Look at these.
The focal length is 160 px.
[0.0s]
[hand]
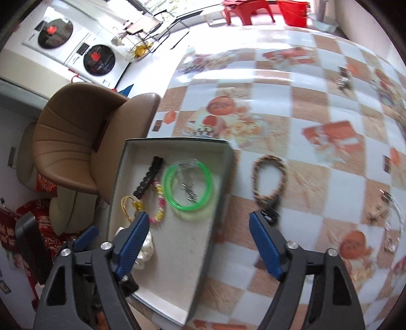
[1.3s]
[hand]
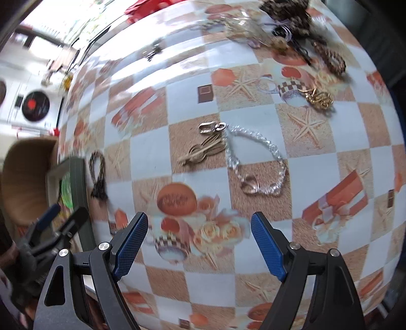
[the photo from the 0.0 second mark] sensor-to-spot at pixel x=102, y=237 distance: 46.6 in
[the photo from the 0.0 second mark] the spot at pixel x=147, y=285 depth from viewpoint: 9.3 in
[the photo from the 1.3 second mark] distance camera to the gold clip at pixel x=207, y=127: 6.9 in
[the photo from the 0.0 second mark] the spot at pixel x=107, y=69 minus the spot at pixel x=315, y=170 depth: 51.1 in
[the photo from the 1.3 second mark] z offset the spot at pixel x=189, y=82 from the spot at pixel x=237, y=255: 1.1 in
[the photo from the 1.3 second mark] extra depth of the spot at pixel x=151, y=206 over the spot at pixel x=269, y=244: 4.7 in
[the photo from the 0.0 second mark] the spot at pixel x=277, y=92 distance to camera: 8.0 in
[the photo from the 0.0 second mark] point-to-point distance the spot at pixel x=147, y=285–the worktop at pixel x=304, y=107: 16.3 in
